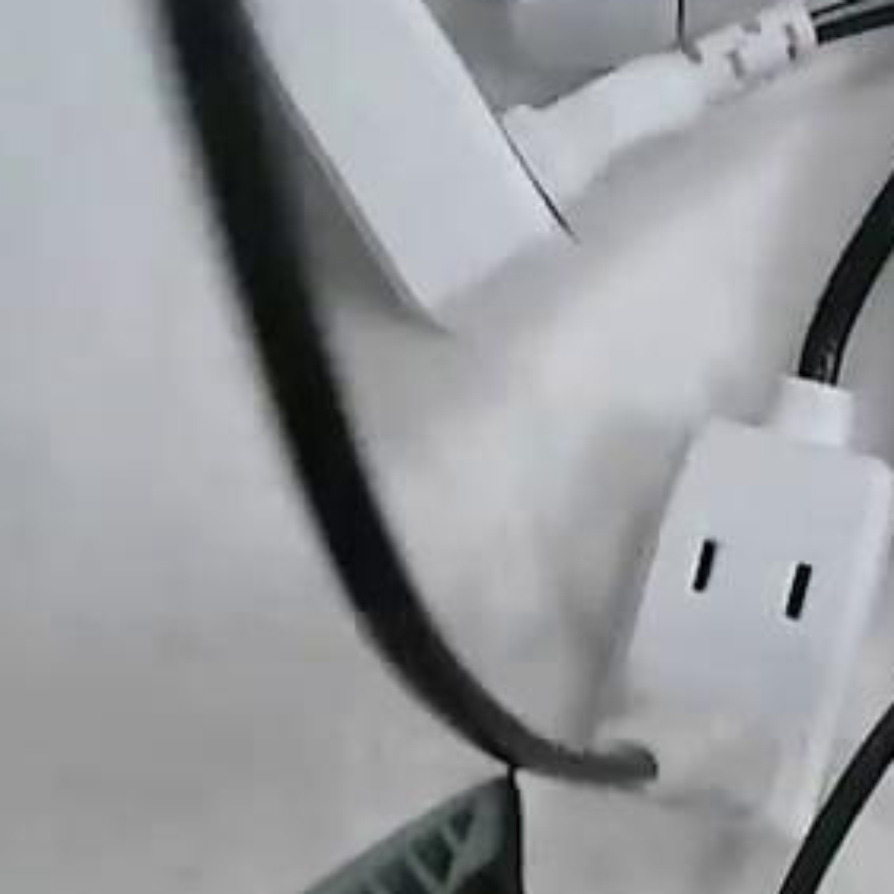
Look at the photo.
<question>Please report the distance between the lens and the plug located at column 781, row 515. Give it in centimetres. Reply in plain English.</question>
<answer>Looking through the camera, the plug located at column 781, row 515 is about 17.5 centimetres away.</answer>
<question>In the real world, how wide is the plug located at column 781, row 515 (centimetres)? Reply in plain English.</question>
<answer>Width-wise, the plug located at column 781, row 515 comes in at 2.8 centimetres.</answer>
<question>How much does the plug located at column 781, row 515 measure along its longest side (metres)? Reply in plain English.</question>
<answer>A ruler laid along the plug located at column 781, row 515 would read about 0.054 metres.</answer>
